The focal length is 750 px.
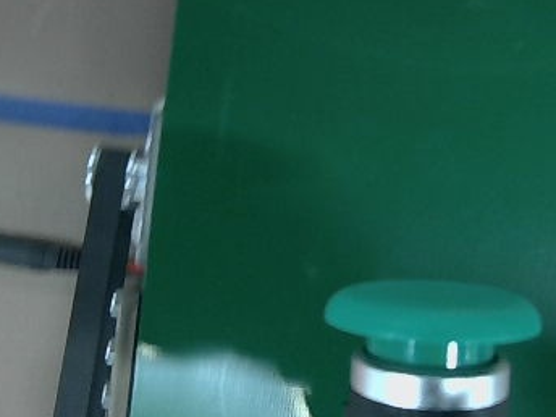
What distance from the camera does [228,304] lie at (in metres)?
0.225

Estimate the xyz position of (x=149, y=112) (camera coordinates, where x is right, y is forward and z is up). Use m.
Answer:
(-0.049, 0.297, 0.036)

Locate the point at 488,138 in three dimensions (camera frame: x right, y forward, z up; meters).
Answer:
(0.063, 0.222, 0.021)

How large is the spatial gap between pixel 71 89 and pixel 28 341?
9.9 cm

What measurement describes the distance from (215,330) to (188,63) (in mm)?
78

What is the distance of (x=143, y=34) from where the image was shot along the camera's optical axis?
0.296 metres

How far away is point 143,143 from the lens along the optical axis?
0.974ft

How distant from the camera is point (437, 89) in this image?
222mm

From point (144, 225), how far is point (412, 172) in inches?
3.20

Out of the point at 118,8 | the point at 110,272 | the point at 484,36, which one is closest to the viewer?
the point at 484,36

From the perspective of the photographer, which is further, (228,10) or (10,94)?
(10,94)

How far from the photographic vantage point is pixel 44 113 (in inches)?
11.72

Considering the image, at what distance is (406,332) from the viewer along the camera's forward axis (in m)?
0.135

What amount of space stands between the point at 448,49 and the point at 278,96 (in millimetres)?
52

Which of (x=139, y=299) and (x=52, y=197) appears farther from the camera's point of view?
(x=52, y=197)

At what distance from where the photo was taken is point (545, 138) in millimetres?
221

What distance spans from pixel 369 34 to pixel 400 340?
114 mm

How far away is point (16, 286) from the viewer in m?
0.300

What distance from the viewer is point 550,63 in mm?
220

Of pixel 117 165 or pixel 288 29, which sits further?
pixel 117 165

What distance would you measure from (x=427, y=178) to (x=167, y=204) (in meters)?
0.077

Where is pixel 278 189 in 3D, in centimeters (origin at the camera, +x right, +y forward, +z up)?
(0.0, 22.4, 0.5)

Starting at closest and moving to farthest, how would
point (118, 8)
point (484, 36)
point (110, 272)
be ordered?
point (484, 36) → point (110, 272) → point (118, 8)
